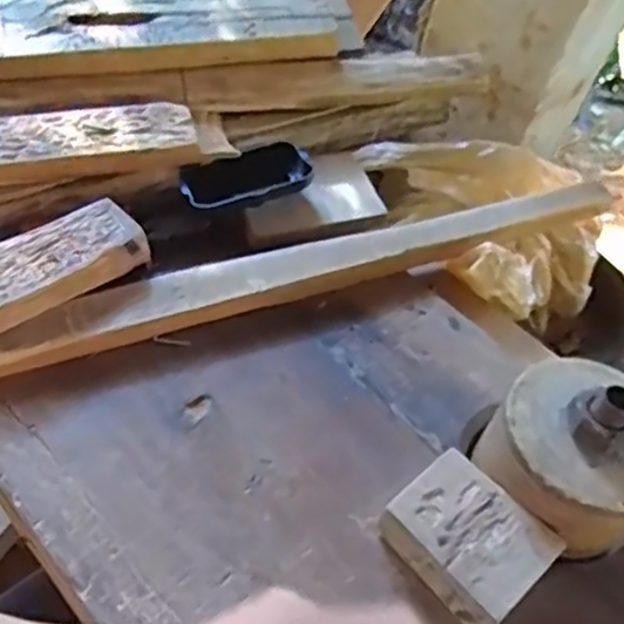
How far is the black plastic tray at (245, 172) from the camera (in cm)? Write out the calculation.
Opposite edges: (180, 195), (309, 161)
True size ≈ 11.2 cm
Apparent size = √((309 - 180)² + (195 - 161)²) = 133 px
Focal length ≈ 730 px
Depth = focal length × true size / apparent size = 730 × 11.2 / 133 = 61.5 cm
